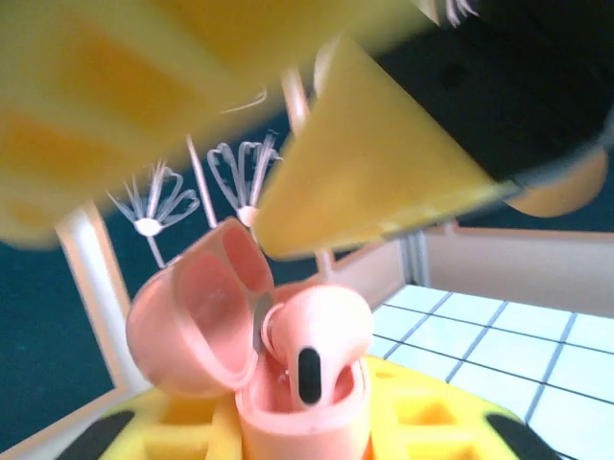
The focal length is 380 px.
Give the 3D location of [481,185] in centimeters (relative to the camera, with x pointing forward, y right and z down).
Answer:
(8.4, 3.9, -1.0)

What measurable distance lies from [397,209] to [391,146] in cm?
1.6

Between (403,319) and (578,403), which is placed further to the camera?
(403,319)

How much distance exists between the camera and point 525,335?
0.559 metres

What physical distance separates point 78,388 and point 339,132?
43.7 centimetres

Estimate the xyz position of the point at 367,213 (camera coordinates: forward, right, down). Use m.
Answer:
(0.096, 0.016, -0.005)

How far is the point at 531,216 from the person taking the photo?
0.665 m

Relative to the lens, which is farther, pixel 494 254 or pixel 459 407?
pixel 494 254

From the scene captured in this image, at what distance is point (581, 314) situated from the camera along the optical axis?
1.911ft

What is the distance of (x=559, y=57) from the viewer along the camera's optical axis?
7.0cm

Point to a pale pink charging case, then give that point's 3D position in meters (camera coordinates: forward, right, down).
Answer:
[288, 412], at (0.058, -0.003, 0.028)

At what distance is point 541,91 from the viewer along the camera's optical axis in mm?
78

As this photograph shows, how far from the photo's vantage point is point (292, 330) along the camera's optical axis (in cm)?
6.1

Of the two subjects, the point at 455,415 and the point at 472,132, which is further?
the point at 472,132

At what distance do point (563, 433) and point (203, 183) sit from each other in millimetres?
497

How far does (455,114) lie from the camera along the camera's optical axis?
8.7cm

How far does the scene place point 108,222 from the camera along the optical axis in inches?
16.35
